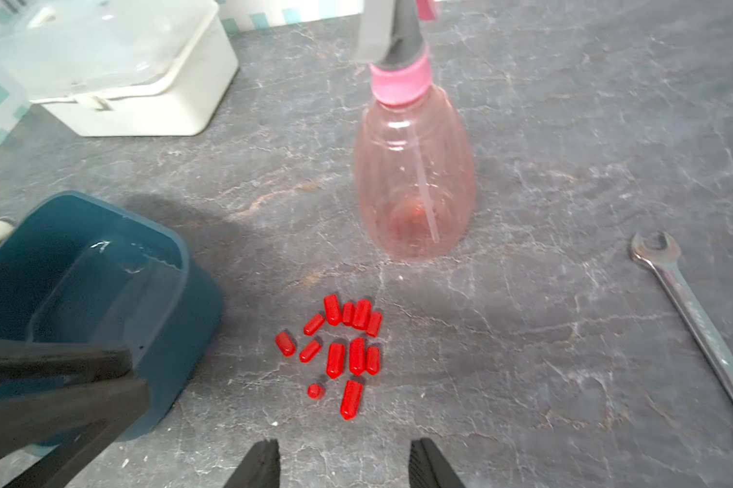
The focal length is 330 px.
How far forward until the jaws are level with the pink spray bottle @ (413, 163)? Use a full sentence.
For the fingertips to be even with the pink spray bottle @ (413, 163), the arm must advance 140 mm.
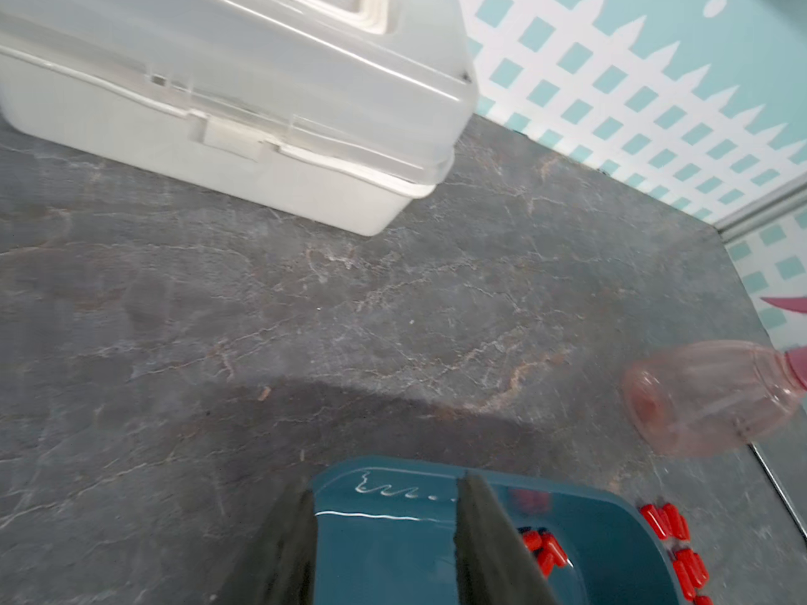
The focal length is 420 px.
How far forward until the jaws are level with the pink bottle @ (708, 396)? Use a full sentence.
For the fingertips to be even with the pink bottle @ (708, 396), the arm must advance 198 mm.
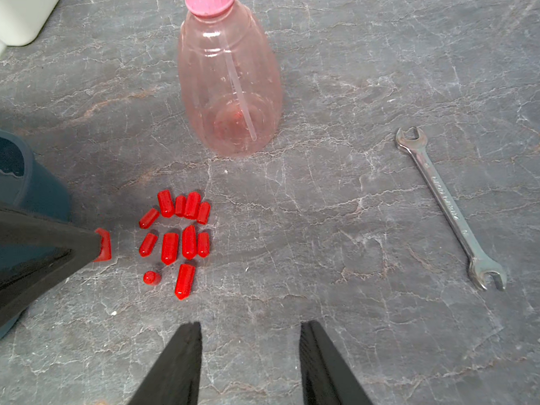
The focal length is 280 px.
How far forward until the jaws are level with the pink spray bottle @ (226, 57)? Use a full sentence.
For the fingertips to be even with the pink spray bottle @ (226, 57), the arm must advance 142 mm.
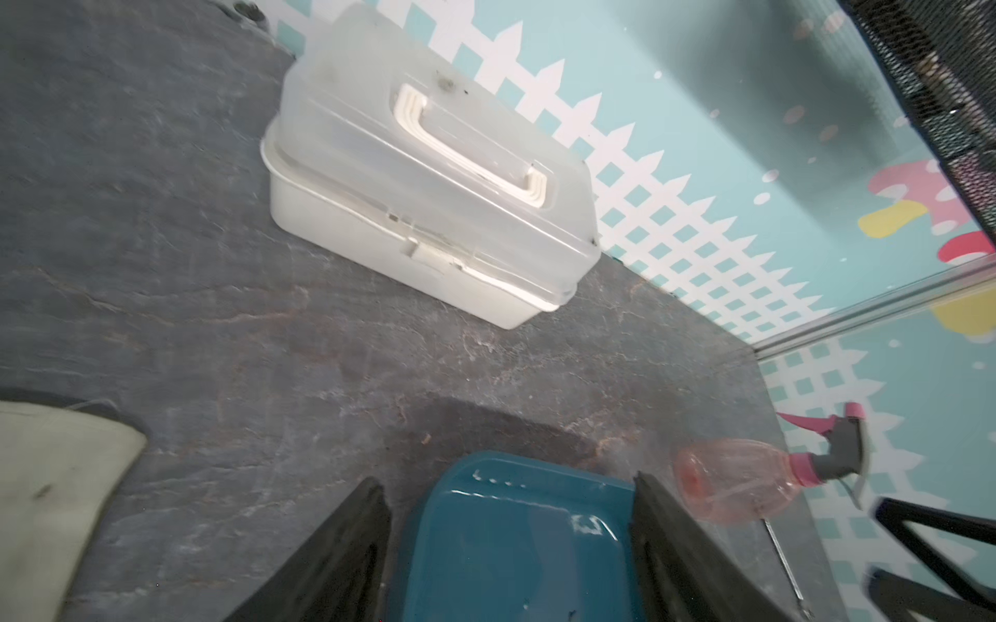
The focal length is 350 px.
How far forward until the jaws are level with the storage box @ (420, 180)? Use a full sentence.
For the fingertips to be even with the storage box @ (420, 180), the arm must advance 185 mm.
